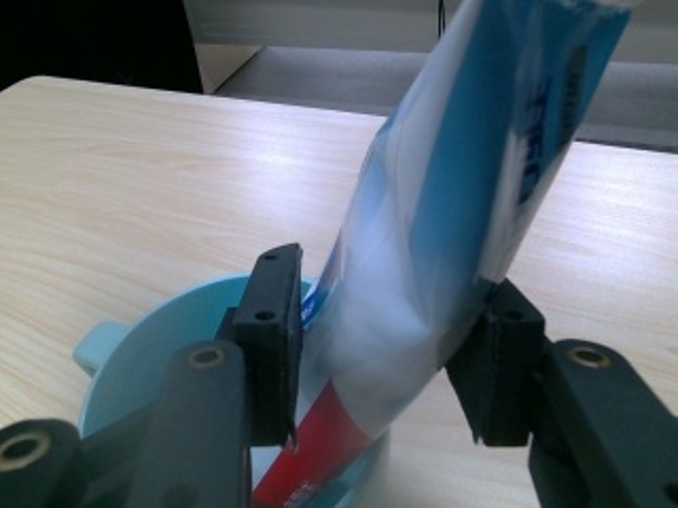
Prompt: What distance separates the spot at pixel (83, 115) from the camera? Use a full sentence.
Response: The spot at pixel (83, 115) is at a depth of 18.8 inches.

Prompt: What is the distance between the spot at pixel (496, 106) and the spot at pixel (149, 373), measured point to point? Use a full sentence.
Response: The spot at pixel (496, 106) and the spot at pixel (149, 373) sit about 5.5 inches from each other.

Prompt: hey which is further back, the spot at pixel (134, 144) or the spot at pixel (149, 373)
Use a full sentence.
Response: Of the spot at pixel (134, 144) and the spot at pixel (149, 373), the more distant from the viewpoint is the spot at pixel (134, 144).

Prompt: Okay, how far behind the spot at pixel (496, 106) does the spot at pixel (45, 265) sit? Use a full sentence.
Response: Relative to the camera, the spot at pixel (45, 265) is deeper than the spot at pixel (496, 106) by 10.6 inches.

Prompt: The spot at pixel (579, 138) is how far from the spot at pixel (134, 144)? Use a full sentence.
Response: The Euclidean distance from the spot at pixel (134, 144) to the spot at pixel (579, 138) measures 52.1 inches.

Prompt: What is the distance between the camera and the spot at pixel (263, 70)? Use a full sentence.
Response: The spot at pixel (263, 70) lies at roughly 76.6 inches from the camera.

